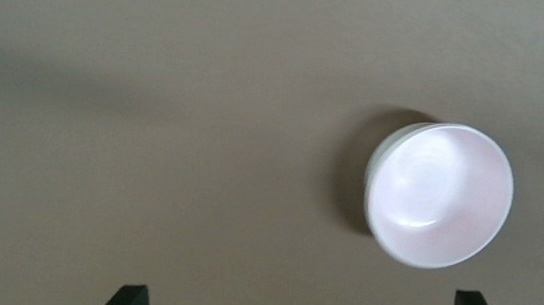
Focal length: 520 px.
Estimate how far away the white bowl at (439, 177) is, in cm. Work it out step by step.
Actual span ≈ 11.8 cm
Edges: (439, 124), (439, 267)
Apparent span = 267 - 124 = 143 px
Distance from the camera = focal length * actual span / apparent span = 520 * 11.8 / 143 = 42.9 cm
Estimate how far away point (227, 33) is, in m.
0.385
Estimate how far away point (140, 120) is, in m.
0.390
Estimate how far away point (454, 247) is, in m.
0.431
